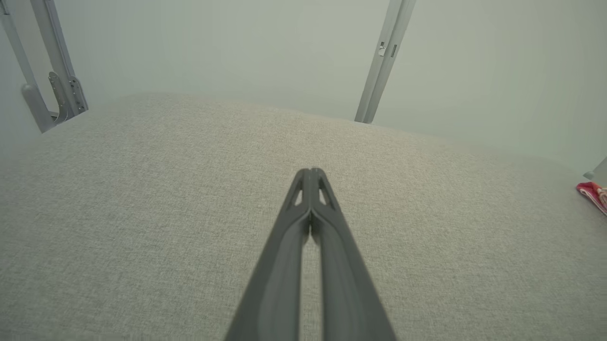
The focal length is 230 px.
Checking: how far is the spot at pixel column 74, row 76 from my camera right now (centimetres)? Approximately 75.9 centimetres.
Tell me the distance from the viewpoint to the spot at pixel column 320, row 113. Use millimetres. Approximately 799 millimetres.
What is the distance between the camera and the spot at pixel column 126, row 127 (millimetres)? Approximately 333 millimetres.
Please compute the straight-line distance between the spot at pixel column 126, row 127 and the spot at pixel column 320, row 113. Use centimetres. Approximately 57.8 centimetres.
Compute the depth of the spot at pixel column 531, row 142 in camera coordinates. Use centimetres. Approximately 82.5 centimetres.
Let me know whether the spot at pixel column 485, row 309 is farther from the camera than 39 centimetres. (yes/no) No.
